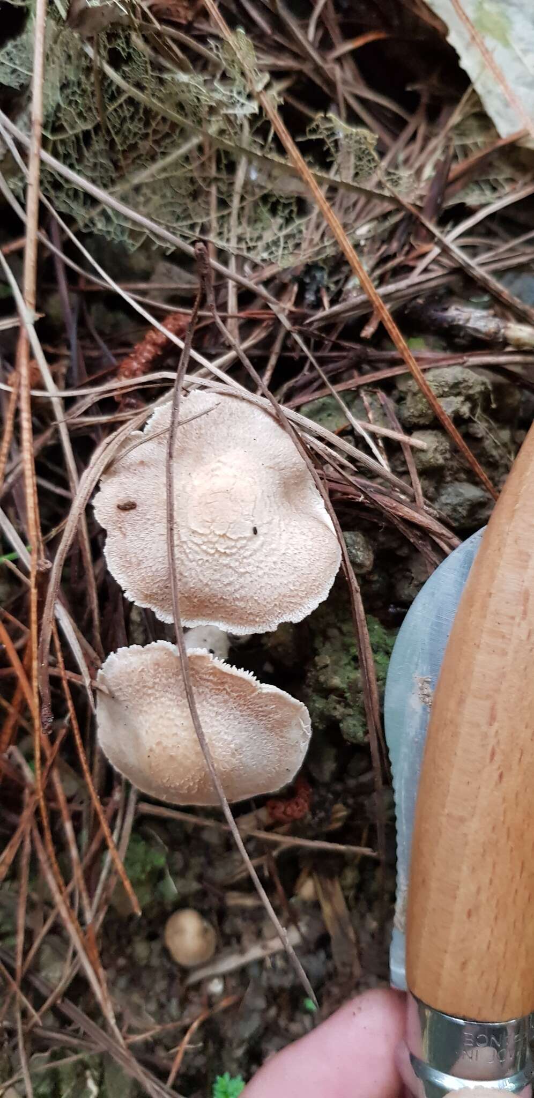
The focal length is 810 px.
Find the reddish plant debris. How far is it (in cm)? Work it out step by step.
Location: (150, 349)
Opposite edges: (116, 399), (185, 313)
Size in pixels = sqrt((185 - 116)^2 + (399 - 313)^2) = 110 px
Real size ≈ 2.0 cm
Distance from the camera = focal length * real size / size in pixels = 810 * 2.0 / 110 = 14.7 cm
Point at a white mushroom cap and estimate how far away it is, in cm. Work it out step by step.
Location: (220, 519)
Opposite edges: (136, 436), (312, 609)
Size in pixels = sqrt((312 - 136)^2 + (609 - 436)^2) = 247 px
Real size ≈ 3.9 cm
Distance from the camera = focal length * real size / size in pixels = 810 * 3.9 / 247 = 12.8 cm
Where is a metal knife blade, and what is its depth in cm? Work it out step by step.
Location: (414, 712)
Opposite edges: (391, 981), (477, 531)
Size in pixels = sqrt((477 - 391)^2 + (981 - 531)^2) = 458 px
Real size ≈ 7.3 cm
Distance from the camera = focal length * real size / size in pixels = 810 * 7.3 / 458 = 12.9 cm
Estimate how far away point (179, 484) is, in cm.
12.8
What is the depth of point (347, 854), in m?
0.14
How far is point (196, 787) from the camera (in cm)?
12.6
